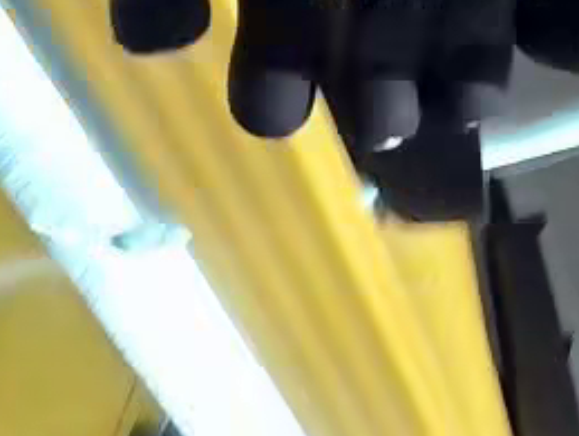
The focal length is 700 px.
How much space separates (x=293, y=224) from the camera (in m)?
0.237

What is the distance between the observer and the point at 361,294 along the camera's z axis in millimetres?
247

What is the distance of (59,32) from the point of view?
0.221m

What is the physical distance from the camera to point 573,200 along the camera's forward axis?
1.002 m

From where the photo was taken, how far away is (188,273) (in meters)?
0.268

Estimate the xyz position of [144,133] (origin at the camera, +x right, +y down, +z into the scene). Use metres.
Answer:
(-0.049, -0.029, 0.235)

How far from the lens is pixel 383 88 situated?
4.18 inches

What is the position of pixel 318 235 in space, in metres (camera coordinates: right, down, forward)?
(0.010, 0.006, 0.236)

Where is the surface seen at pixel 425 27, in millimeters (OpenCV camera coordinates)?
(22, -31, 109)

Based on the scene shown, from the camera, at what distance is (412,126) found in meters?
0.107

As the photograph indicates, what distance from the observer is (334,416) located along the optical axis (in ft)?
0.955

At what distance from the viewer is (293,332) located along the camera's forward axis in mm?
268
